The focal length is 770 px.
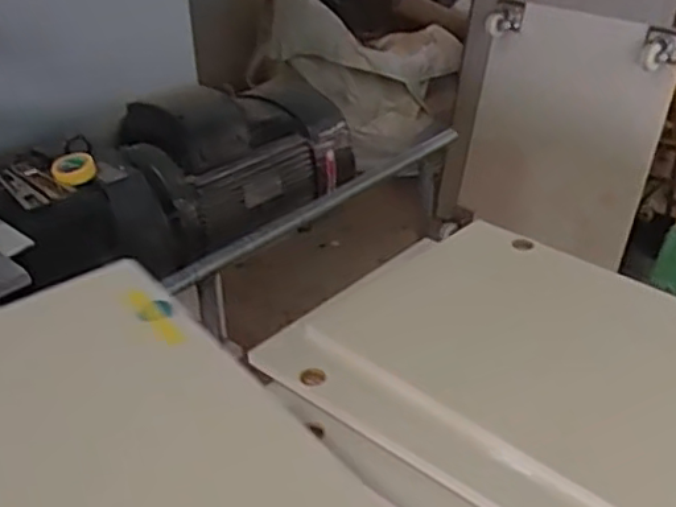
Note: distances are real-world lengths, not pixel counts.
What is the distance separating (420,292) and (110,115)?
0.585 meters

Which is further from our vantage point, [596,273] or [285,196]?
[285,196]

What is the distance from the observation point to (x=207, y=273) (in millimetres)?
1012

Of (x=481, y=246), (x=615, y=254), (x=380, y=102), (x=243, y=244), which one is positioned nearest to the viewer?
(x=243, y=244)

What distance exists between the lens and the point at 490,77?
98.59 inches

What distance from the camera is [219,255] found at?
1.021 m

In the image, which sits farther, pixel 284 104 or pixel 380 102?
pixel 380 102

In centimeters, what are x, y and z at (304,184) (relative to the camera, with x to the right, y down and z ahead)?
(-5.4, -11.1, 123.2)

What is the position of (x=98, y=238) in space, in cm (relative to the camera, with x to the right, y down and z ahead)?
(-32.0, -2.0, 101.5)

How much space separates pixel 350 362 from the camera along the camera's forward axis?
3.068ft

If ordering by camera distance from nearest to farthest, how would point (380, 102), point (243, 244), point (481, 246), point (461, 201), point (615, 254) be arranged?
point (243, 244) < point (481, 246) < point (615, 254) < point (461, 201) < point (380, 102)

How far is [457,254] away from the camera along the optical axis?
3.795 ft

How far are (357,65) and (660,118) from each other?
1.095 metres

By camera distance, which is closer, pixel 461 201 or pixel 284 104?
pixel 284 104

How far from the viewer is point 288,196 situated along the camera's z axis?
121.2 cm

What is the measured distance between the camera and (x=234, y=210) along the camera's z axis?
1169mm

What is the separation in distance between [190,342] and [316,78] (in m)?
2.301

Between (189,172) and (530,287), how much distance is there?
1.727ft

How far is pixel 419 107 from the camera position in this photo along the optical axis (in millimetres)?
2849

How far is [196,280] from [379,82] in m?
2.003

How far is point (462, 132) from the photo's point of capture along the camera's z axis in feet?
8.852

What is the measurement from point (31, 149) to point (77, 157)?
0.094 m

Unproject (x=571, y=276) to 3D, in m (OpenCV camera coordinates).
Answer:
(0.326, 0.032, 1.087)
